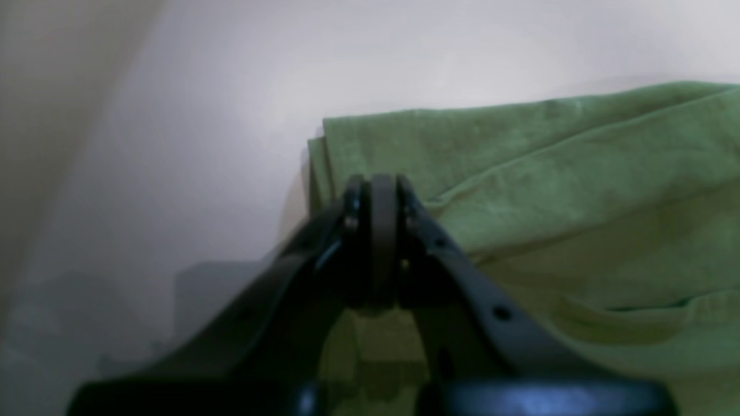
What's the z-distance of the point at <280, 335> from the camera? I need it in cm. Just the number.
6.0
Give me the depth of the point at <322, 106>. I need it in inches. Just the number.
6.7
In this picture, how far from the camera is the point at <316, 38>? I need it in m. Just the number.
0.171
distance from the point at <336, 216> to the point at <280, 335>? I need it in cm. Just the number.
4.2
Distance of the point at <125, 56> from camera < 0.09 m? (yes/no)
no
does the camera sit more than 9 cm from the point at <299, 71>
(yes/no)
yes
